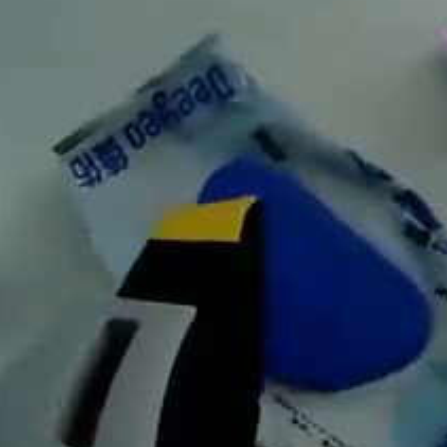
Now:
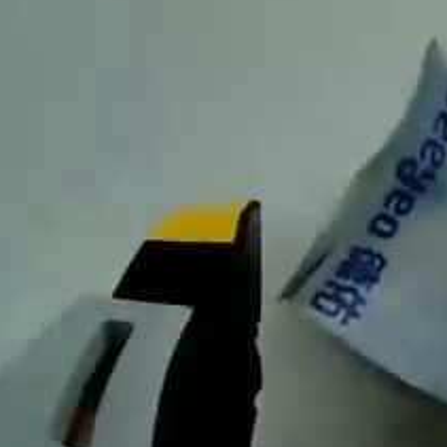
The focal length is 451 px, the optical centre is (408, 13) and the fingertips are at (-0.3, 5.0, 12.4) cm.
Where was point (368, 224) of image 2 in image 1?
[123, 126]
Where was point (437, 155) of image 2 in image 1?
[186, 105]
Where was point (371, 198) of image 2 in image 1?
[133, 109]
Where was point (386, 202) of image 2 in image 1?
[140, 117]
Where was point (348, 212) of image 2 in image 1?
[117, 115]
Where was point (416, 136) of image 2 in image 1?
[174, 83]
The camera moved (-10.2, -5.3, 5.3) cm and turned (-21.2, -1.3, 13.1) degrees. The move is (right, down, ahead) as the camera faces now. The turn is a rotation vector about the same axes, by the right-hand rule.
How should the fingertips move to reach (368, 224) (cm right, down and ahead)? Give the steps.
Same point in image 1: (123, 126)
Lens distortion: too large to triangulate
Depth by eye ≈ 13.0 cm
Right of the camera ≈ -1.3 cm
Down from the camera ≈ 6.6 cm
Offset = (right, down, depth) − fingertips = (-1.3, 6.6, 13.0) − (-0.3, 5.0, 12.4) = (-1.0, 1.6, 0.6) cm
Between the fingers? maybe
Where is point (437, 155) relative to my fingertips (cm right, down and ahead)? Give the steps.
Same point in image 1: (186, 105)
Lens distortion: too large to triangulate
Depth by eye ≈ 14.1 cm
Right of the camera ≈ 0.9 cm
Down from the camera ≈ 4.6 cm
Offset = (right, down, depth) − fingertips = (0.9, 4.6, 14.1) − (-0.3, 5.0, 12.4) = (1.2, -0.4, 1.7) cm
Between the fingers? no
